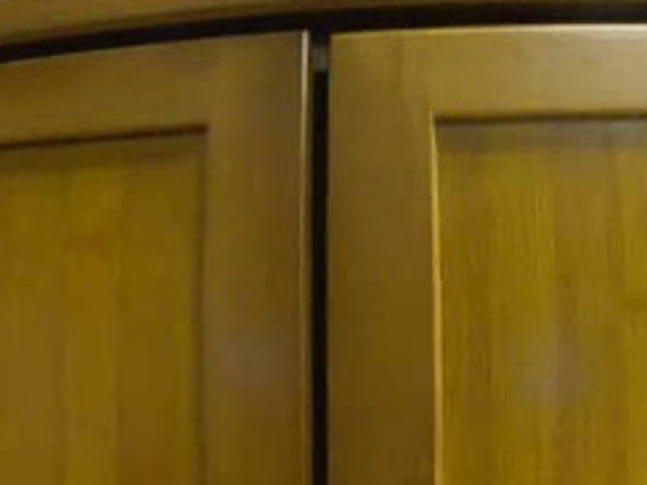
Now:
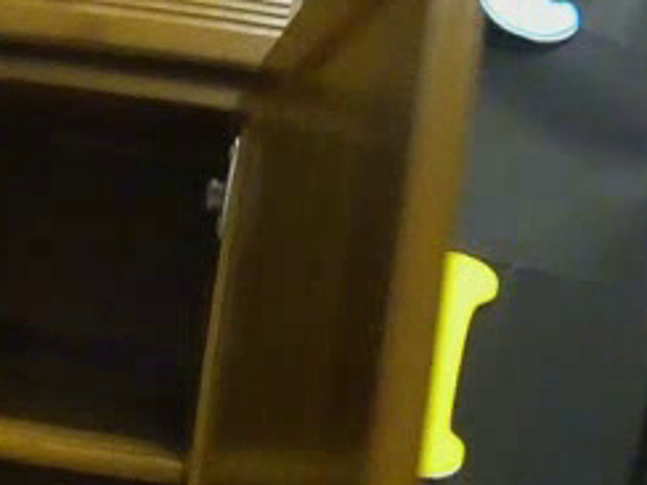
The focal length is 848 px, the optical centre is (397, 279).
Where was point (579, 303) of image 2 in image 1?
out of view
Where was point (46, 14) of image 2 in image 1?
out of view
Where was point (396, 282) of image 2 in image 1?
moved
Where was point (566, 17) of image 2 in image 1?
out of view
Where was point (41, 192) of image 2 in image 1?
hidden
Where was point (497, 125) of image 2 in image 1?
out of view
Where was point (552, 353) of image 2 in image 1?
out of view
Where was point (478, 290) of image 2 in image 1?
out of view
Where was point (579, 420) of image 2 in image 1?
out of view
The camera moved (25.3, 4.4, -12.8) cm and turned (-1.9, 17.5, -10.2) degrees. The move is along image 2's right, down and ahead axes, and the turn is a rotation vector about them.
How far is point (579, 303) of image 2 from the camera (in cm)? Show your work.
Same point in image 1: out of view, so can't triangulate
Depth by eye ≈ 107.8 cm
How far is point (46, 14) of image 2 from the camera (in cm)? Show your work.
Same point in image 1: out of view, so can't triangulate
Depth by eye ≈ 40.6 cm
